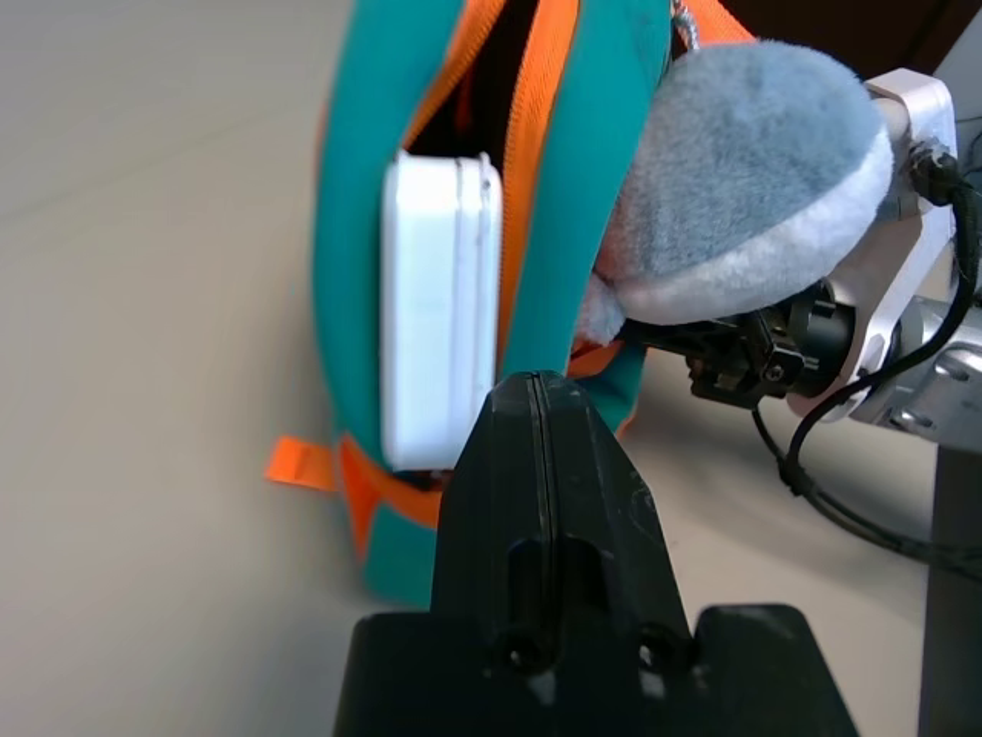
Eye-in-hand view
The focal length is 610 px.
The white pencil case has a width of 3.0 centimeters.
End to end, the white pencil case spans about 8.1 centimeters.
By my estimate, the white pencil case is 15.4 centimeters from the camera.
